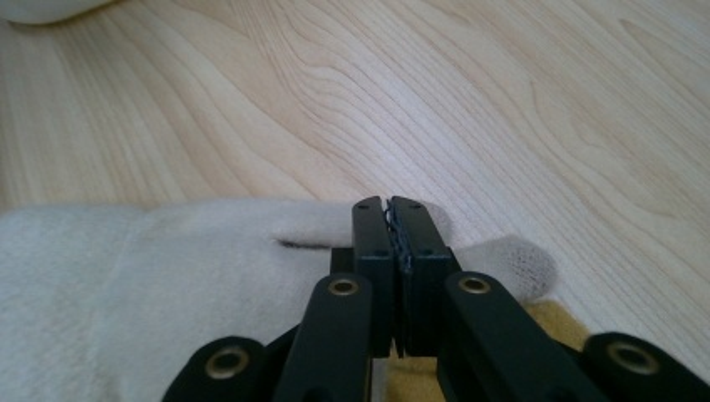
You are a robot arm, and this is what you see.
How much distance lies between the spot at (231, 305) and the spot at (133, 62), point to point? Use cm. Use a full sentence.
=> In the real scene, the spot at (231, 305) and the spot at (133, 62) are separated by 14.3 cm, point to point.
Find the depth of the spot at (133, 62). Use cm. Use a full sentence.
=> Seen from the camera, the spot at (133, 62) lies at a depth of 17.3 cm.
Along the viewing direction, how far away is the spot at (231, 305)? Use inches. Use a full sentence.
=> The camera is separated from the spot at (231, 305) by 3.7 in.
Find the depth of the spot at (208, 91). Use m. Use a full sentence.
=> The spot at (208, 91) appears at a camera distance of 0.165 m.
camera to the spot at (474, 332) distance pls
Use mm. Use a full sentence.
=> The spot at (474, 332) sits 58 mm from the camera.
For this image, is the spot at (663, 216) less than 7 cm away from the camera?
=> no
